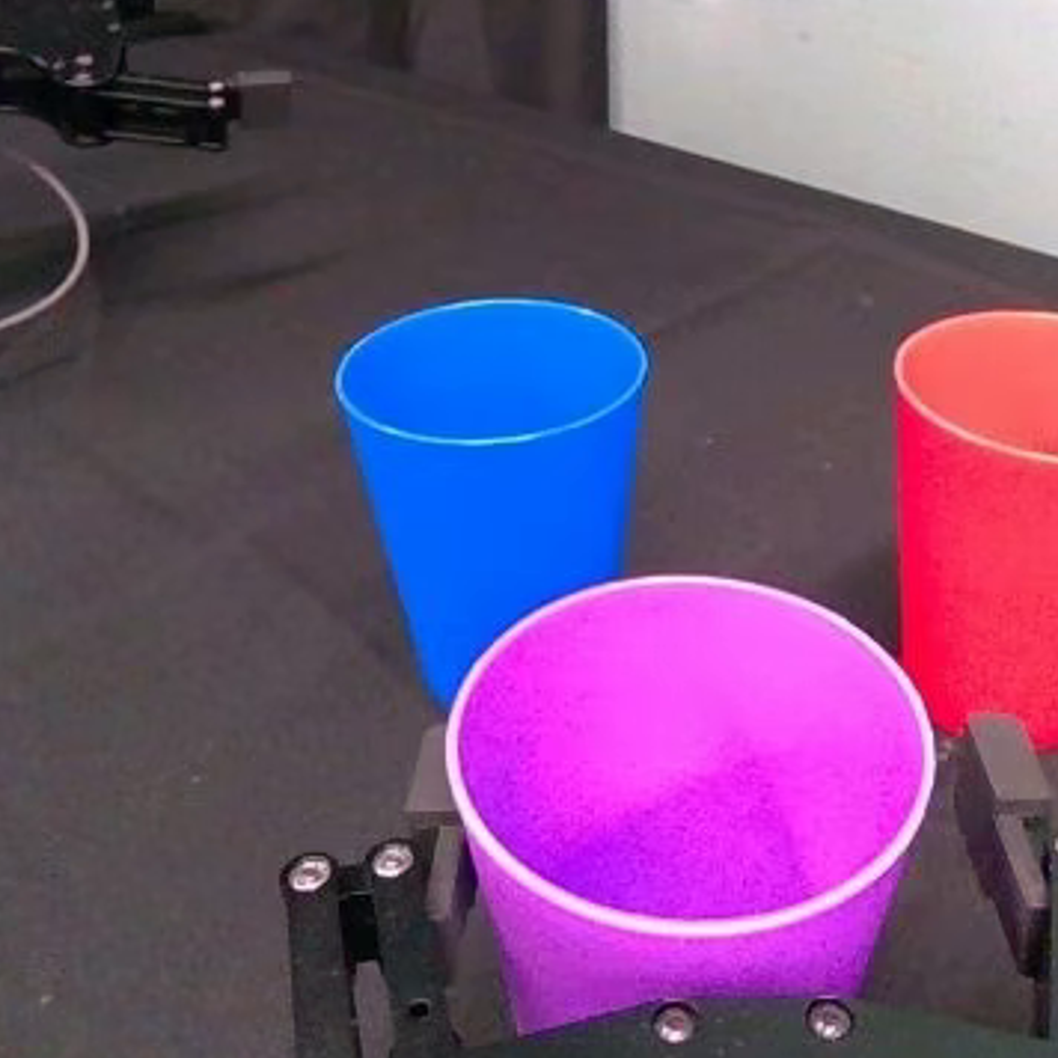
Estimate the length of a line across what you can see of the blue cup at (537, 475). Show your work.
Physical size ≈ 5.6 cm
Edges: (377, 525), (638, 445)
Apparent size = sqrt((638 - 377)^2 + (525 - 445)^2) = 273 px
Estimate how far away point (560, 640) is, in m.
0.17
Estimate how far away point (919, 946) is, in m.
0.22
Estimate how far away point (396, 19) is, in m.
0.95
